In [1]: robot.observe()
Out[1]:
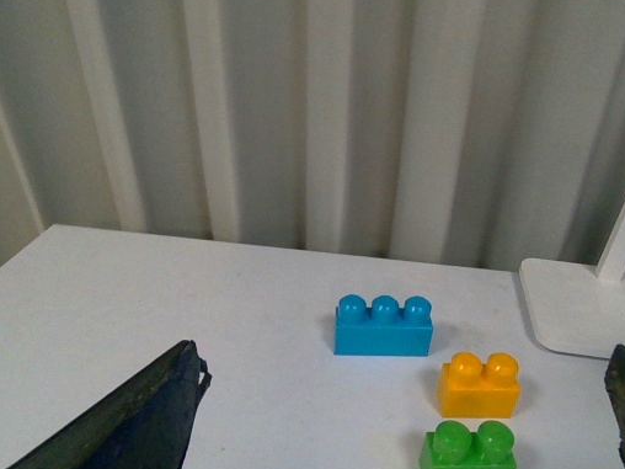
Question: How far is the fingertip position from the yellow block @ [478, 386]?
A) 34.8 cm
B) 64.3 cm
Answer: A)

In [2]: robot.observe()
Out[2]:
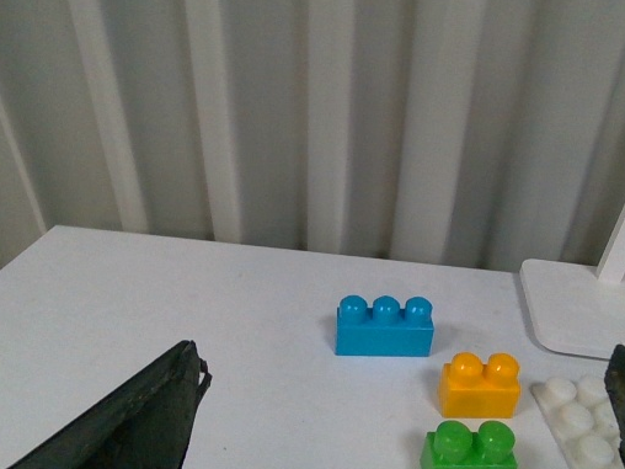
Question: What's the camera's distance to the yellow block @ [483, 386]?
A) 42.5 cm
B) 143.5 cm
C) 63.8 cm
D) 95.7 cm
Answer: A)

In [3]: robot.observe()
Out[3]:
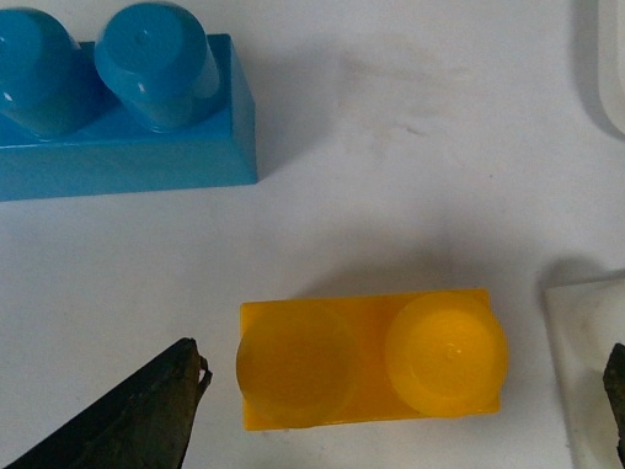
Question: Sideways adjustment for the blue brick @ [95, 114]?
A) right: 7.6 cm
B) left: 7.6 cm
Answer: B)

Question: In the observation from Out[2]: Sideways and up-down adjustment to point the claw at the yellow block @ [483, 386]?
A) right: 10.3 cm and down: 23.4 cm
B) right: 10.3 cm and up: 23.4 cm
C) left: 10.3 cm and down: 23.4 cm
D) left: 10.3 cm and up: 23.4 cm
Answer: A)

